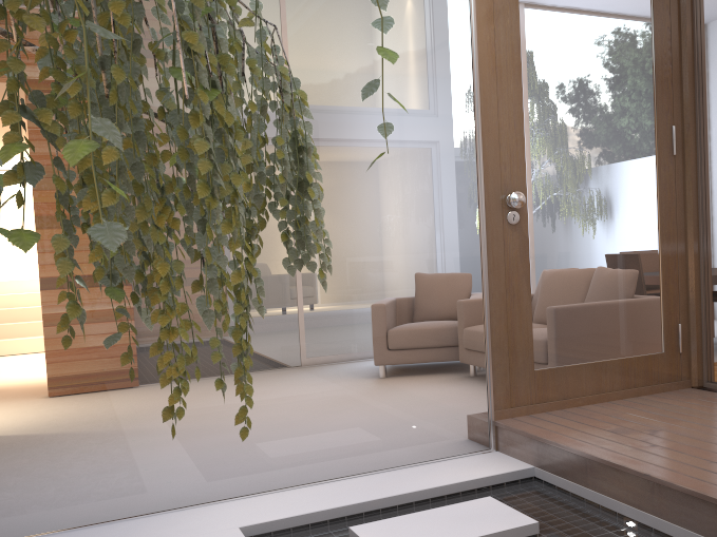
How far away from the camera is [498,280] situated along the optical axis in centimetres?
396

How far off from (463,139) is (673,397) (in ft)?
5.13

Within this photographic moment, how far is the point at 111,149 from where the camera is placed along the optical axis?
118 cm

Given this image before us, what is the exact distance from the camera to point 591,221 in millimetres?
4098

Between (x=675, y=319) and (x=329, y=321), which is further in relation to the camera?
(x=675, y=319)

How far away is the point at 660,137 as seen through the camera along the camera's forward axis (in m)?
4.19

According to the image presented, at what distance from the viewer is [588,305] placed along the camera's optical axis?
4095 millimetres

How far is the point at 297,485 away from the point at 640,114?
7.36ft

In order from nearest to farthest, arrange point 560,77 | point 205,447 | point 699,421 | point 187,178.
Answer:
point 187,178 → point 699,421 → point 205,447 → point 560,77

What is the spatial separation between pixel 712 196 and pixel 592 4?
1.08 m

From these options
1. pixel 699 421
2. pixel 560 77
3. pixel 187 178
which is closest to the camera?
pixel 187 178

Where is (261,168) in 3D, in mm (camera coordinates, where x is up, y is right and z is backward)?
(169, -155, -1660)

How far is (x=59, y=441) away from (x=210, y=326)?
8.14 ft

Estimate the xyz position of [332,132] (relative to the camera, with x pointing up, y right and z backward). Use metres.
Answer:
(0.54, -0.10, -3.79)

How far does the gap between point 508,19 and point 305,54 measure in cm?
88

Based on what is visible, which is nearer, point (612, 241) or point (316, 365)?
point (316, 365)

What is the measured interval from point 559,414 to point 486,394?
13.4 inches

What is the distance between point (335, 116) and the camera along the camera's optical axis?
149 inches

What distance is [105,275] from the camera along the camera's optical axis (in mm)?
1639

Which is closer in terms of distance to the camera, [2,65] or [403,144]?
[2,65]

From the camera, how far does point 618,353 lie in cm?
414

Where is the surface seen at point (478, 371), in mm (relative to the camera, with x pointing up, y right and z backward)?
(-452, 508, -3950)

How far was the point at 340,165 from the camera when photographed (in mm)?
3799
